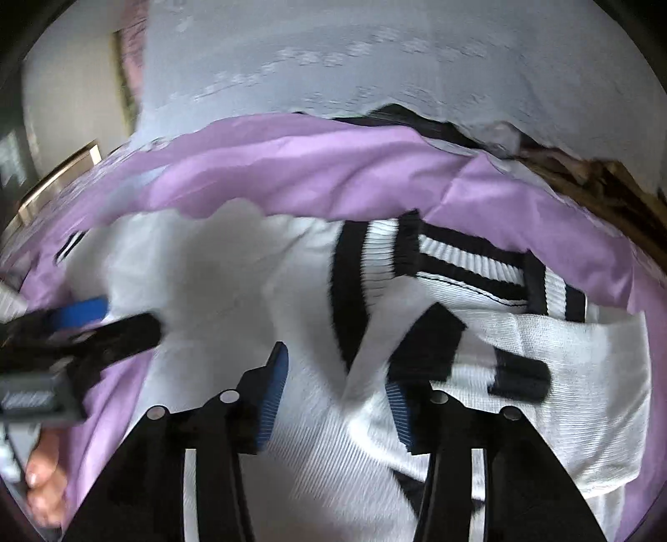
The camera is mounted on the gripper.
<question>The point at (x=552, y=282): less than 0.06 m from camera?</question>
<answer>No.</answer>
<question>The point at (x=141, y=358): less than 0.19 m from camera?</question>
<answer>Yes.</answer>
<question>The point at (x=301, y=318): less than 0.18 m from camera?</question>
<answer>Yes.</answer>
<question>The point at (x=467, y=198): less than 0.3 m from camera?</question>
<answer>Yes.</answer>
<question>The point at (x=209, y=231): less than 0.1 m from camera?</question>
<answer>No.</answer>
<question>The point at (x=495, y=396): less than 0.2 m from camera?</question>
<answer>Yes.</answer>
